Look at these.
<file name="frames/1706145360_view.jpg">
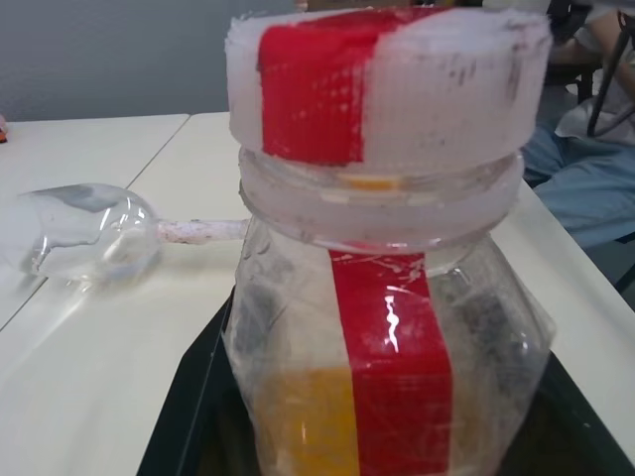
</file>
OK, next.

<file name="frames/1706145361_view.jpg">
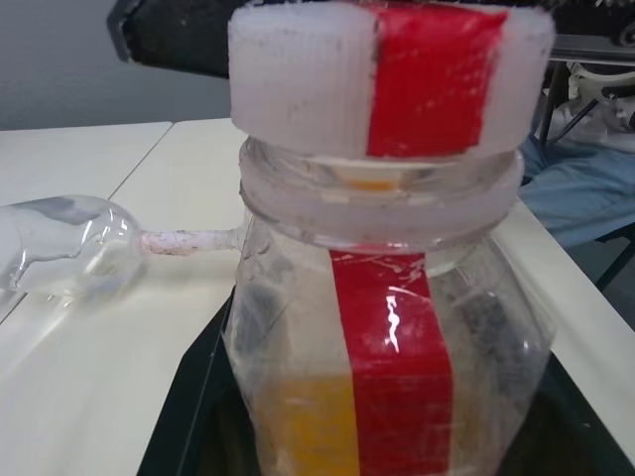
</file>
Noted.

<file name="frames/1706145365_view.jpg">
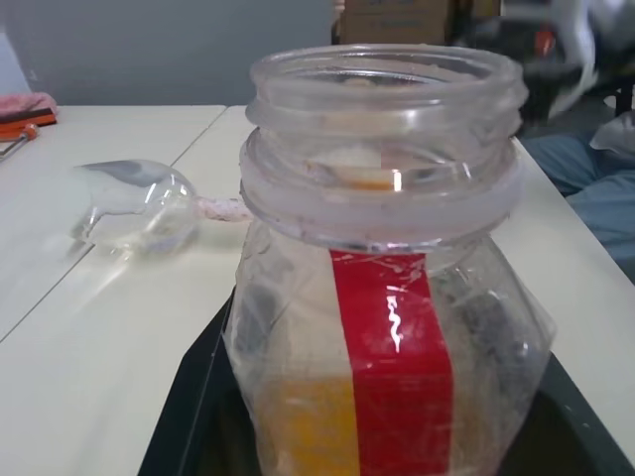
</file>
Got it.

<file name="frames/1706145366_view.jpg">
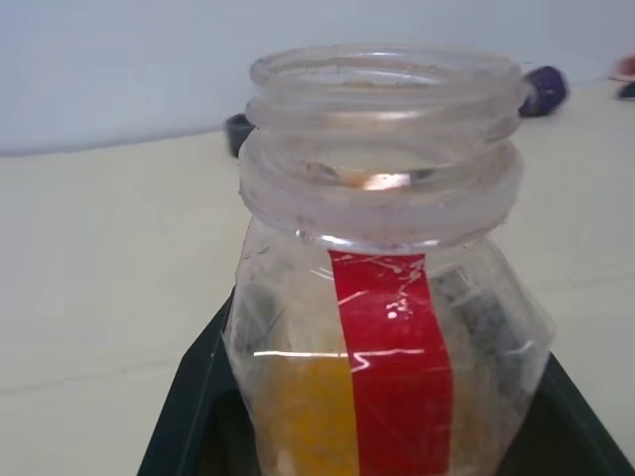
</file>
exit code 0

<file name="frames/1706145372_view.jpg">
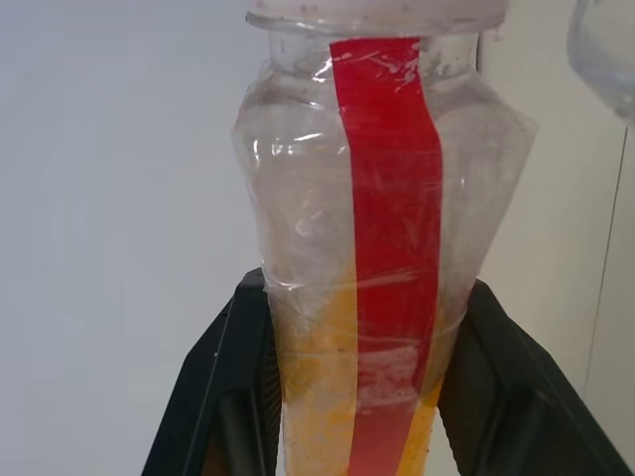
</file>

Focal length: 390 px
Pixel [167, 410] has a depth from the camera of 5.8 cm.
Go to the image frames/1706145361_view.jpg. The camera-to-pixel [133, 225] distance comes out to 25.5 cm.
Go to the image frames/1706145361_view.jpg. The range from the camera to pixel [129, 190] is 41.4 cm.
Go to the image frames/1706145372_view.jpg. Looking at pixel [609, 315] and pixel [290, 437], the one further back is pixel [609, 315].
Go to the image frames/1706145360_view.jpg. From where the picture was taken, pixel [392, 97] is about 6.6 cm away.
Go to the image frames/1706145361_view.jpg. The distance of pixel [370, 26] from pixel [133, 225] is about 23.2 cm.
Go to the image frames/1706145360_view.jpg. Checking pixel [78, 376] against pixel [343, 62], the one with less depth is pixel [343, 62].
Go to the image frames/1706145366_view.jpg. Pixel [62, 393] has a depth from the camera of 20.4 cm.
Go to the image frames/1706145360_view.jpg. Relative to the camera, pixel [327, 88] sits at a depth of 6.5 cm.
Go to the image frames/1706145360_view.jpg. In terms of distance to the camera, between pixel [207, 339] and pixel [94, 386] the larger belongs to pixel [94, 386].
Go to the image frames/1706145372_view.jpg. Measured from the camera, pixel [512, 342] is 6.4 cm away.
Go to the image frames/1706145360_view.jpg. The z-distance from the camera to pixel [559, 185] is 95.6 cm.
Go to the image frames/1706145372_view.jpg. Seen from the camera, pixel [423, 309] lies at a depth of 6.3 cm.
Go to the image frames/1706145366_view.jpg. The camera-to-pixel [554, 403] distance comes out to 6.5 cm.
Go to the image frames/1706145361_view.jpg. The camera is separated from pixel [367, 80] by 6.8 cm.
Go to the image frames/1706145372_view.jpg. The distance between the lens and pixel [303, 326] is 6.7 cm.
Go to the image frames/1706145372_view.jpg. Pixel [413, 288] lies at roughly 6.2 cm from the camera.
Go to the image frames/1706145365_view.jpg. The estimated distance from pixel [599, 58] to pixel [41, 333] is 36.1 cm.
